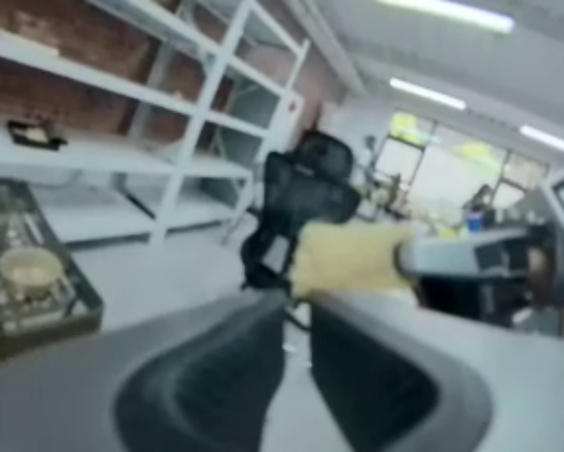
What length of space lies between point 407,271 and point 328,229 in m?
0.06

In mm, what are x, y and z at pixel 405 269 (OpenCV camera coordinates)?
(87, 34, 209)

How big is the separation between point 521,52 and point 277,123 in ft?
9.30

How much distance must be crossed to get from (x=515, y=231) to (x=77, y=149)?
1.79m

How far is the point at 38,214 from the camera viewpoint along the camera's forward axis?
728mm

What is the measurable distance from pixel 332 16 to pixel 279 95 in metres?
1.94

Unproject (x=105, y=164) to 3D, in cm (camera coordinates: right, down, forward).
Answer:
(-94.6, -28.7, 144.1)

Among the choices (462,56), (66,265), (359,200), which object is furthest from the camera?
(462,56)

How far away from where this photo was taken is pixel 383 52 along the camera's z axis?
3.81 m

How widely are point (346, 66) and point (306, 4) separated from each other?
5.843ft

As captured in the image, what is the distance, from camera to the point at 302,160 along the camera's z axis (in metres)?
1.28

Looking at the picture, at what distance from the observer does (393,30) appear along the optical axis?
315.2 centimetres

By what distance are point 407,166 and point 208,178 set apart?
410.7cm

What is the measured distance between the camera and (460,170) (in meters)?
5.21

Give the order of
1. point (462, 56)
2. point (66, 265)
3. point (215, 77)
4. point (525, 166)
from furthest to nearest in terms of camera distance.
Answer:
point (525, 166), point (462, 56), point (215, 77), point (66, 265)

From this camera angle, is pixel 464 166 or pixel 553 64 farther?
pixel 464 166

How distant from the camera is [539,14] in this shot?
1560mm

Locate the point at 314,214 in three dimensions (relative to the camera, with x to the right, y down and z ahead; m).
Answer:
(0.146, -0.051, 1.340)

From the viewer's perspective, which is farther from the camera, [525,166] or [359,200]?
[525,166]

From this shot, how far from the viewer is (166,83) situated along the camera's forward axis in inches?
84.82

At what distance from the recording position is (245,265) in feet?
5.10

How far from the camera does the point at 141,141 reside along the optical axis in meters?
2.14

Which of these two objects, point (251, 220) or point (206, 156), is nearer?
point (206, 156)
